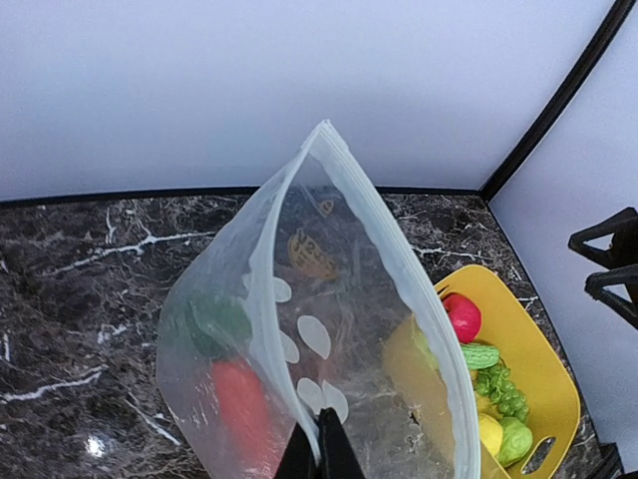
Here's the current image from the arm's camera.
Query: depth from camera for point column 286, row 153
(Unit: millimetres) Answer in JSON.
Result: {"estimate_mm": 582}
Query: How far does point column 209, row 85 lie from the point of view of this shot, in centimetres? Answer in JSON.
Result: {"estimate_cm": 43.7}
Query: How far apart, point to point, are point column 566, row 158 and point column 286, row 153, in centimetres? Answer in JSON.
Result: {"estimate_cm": 63.6}
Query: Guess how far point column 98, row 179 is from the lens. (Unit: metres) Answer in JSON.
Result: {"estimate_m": 0.498}
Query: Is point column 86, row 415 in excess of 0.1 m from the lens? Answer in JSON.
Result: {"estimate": true}
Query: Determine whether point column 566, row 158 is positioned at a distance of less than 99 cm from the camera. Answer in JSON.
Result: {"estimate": true}
